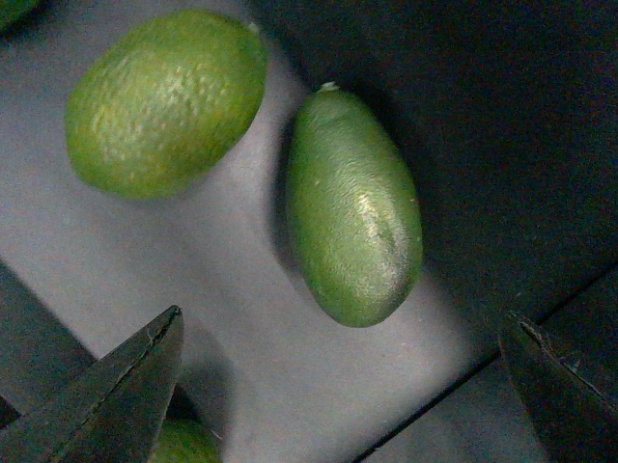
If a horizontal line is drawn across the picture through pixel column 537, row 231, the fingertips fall below it.
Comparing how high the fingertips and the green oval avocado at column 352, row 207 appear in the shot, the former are lower.
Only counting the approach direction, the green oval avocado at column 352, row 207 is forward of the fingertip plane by 1.9 in.
